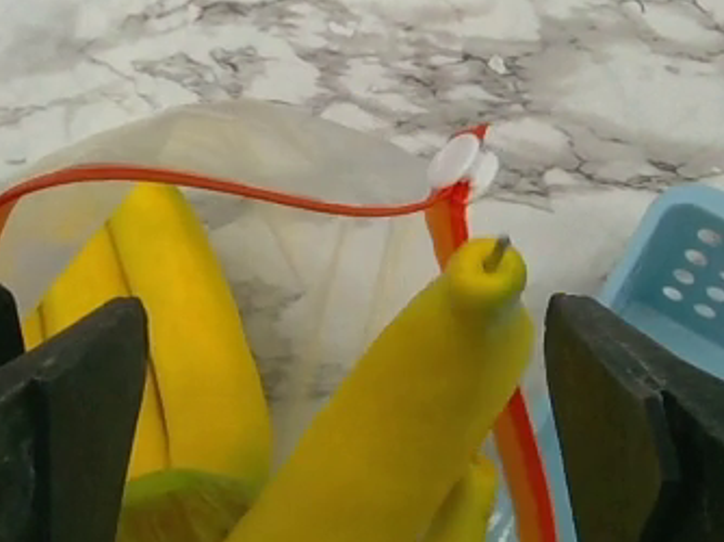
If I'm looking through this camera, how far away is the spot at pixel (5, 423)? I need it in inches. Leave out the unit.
3.7

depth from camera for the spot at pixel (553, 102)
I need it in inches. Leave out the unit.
16.8

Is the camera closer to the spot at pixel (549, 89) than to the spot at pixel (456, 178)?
no

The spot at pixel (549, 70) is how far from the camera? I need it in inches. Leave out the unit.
17.1

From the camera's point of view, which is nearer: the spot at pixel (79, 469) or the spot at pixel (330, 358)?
spot at pixel (79, 469)

